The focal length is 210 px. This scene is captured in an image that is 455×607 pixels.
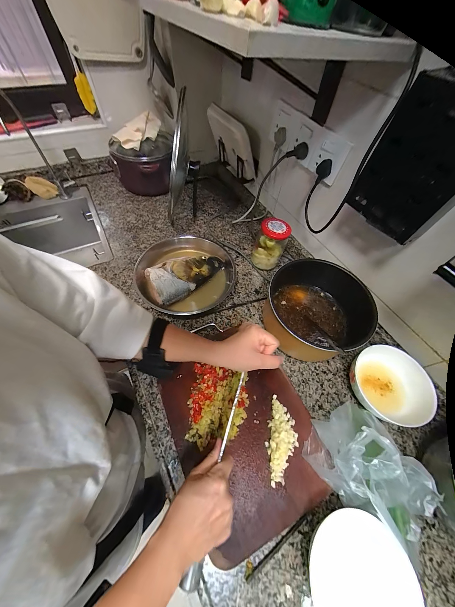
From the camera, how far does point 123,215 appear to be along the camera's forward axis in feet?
2.529

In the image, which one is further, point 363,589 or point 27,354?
point 363,589

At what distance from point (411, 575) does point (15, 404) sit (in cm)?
54.1

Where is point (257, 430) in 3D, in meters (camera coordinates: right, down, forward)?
(0.060, 0.252, 0.413)

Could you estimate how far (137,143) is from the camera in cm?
69.5

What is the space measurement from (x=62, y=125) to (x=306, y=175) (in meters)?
0.956

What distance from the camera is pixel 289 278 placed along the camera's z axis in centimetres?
61.1

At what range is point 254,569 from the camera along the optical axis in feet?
1.104

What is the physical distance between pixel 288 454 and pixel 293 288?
0.384 m

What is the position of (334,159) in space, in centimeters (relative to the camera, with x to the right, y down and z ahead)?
(24.3, -32.7, 47.1)

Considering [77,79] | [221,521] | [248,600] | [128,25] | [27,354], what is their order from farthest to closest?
1. [77,79]
2. [128,25]
3. [248,600]
4. [221,521]
5. [27,354]

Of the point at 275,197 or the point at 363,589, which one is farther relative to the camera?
the point at 275,197

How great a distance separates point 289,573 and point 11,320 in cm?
54.5

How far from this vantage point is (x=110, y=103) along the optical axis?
2.529 ft

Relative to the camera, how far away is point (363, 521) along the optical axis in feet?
1.047

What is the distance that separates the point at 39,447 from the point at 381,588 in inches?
18.76

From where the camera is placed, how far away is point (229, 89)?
0.746 m

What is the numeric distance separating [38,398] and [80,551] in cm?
16.7

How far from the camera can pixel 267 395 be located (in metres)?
0.442

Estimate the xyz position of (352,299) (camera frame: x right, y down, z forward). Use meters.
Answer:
(0.318, -0.011, 0.529)

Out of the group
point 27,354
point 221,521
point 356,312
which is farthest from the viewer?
point 356,312

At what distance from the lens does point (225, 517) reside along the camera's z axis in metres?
0.265

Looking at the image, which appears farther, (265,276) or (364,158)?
(265,276)
